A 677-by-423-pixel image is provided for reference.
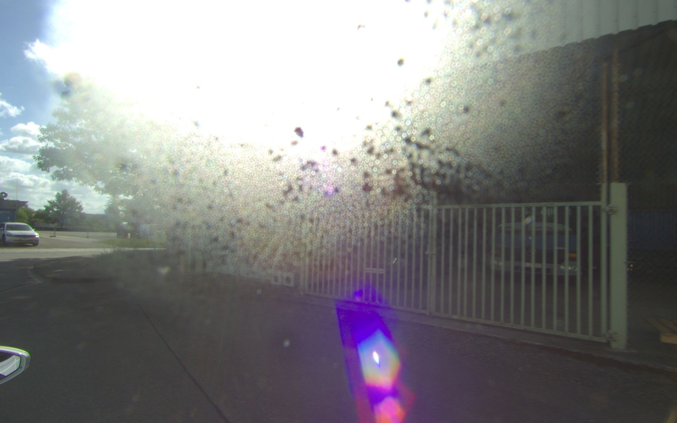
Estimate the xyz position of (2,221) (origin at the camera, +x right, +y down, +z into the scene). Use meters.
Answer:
(-27.13, 0.79, 28.10)

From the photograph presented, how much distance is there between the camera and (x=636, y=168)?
14.6 meters

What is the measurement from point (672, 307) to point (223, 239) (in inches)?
461

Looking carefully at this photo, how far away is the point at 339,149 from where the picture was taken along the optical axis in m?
15.7

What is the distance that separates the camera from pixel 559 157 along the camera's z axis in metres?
14.1

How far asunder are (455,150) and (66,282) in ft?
43.8

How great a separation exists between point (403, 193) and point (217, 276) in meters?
14.2

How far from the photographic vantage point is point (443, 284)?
376 inches

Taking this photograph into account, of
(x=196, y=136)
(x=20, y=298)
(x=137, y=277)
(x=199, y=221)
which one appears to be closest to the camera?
(x=20, y=298)

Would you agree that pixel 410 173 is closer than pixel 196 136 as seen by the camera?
No

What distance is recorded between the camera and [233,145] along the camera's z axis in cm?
1200

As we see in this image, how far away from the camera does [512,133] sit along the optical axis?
1209cm

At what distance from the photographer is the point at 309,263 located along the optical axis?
7.34m

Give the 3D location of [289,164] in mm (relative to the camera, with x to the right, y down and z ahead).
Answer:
(-1975, -1841, 14162)

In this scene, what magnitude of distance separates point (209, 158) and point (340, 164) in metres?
7.19

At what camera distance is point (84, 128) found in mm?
18362

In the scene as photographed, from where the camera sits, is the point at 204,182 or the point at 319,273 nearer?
the point at 319,273

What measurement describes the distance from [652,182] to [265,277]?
652 inches

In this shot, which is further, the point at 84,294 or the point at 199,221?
the point at 199,221

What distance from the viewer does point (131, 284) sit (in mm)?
8594

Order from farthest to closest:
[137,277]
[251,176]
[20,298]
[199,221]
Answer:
[251,176] → [199,221] → [137,277] → [20,298]

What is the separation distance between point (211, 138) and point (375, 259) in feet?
24.5

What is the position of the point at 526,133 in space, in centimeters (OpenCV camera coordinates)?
(644, -258, 1198)
